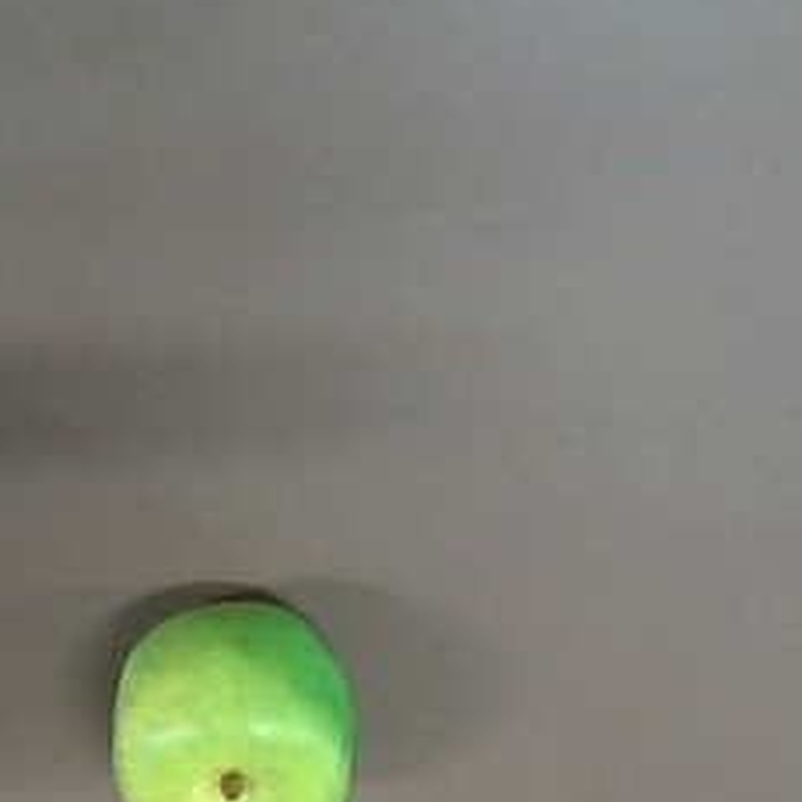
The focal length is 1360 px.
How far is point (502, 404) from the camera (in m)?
0.43
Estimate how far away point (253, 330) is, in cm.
42.1
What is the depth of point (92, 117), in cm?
39.6
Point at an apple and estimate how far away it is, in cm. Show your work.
Position in the image: (232, 719)
Edges: (113, 730), (351, 730)
Size in pixels = 351 - 113 = 238 px
Actual size ≈ 7.4 cm
Depth = focal length · actual size / size in pixels = 1360 · 7.4 / 238 = 42.3 cm
